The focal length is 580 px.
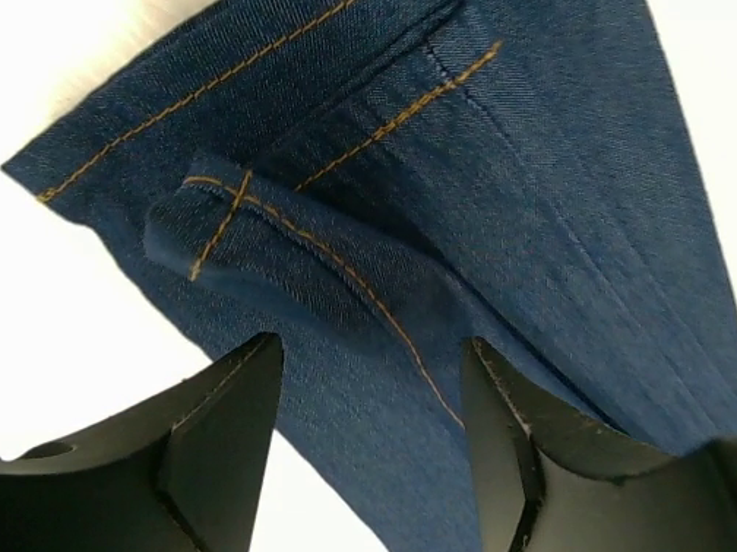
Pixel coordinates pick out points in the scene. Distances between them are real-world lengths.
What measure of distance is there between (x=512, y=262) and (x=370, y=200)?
0.163 feet

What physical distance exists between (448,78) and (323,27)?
0.110ft

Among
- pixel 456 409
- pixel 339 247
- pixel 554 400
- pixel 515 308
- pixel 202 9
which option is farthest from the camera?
pixel 456 409

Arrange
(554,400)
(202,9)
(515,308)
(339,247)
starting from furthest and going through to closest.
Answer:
(515,308) > (339,247) > (202,9) > (554,400)

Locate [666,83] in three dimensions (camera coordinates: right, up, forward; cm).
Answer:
(7.8, 5.1, 14.8)

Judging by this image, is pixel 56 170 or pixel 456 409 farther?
pixel 456 409

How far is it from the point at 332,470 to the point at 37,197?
0.501 ft

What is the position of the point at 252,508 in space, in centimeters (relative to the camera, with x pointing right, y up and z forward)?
(-2.5, -5.0, 12.3)

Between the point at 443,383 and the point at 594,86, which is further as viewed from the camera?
the point at 443,383

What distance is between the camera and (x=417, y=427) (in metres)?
0.226

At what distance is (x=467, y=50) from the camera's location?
5.65 inches

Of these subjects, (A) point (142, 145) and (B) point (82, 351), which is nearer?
(A) point (142, 145)

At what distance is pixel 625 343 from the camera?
198mm

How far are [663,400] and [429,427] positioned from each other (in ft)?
0.296

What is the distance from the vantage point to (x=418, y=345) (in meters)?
0.190

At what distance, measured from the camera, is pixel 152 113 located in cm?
15.4

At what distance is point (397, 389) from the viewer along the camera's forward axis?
21.3 centimetres

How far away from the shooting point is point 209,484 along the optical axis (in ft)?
0.310

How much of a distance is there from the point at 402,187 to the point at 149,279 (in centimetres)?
8.7

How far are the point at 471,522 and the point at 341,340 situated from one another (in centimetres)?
13.8

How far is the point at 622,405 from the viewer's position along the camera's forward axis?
21.6cm

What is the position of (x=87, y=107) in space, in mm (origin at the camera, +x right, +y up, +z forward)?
(-74, 44, 153)

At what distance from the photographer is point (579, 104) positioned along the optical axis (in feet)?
0.498
